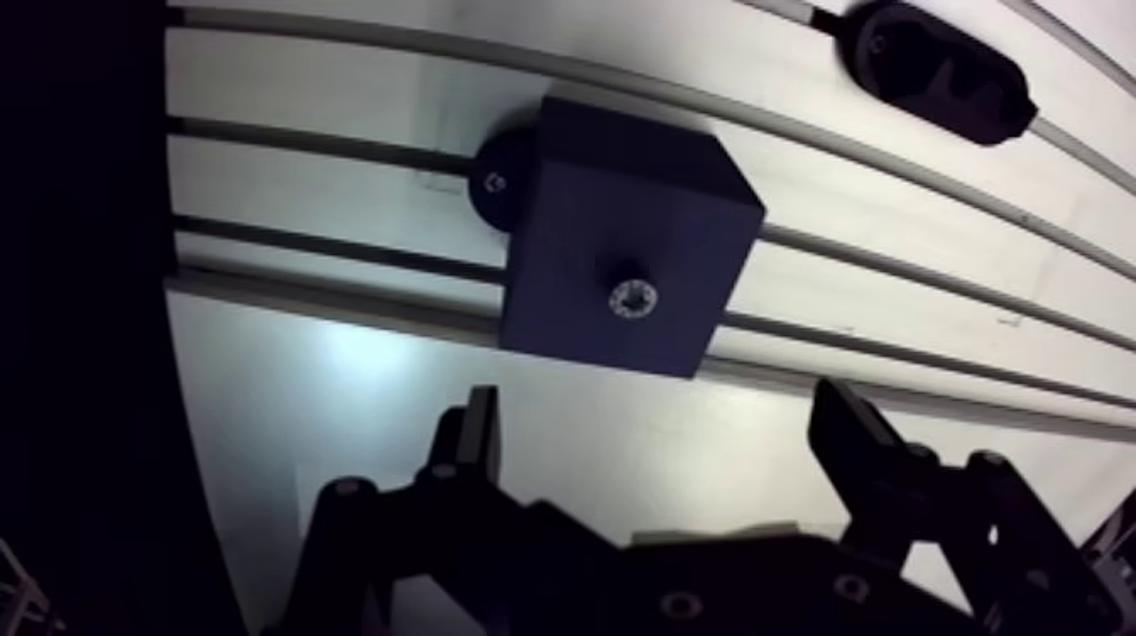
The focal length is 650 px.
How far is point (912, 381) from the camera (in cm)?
34.2
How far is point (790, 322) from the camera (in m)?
0.317
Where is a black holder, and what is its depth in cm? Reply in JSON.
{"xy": [940, 70], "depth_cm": 19.7}
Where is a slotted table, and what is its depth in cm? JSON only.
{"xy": [338, 185], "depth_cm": 26.7}
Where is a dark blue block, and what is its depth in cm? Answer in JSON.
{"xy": [626, 237], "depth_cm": 20.6}
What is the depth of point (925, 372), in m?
0.339
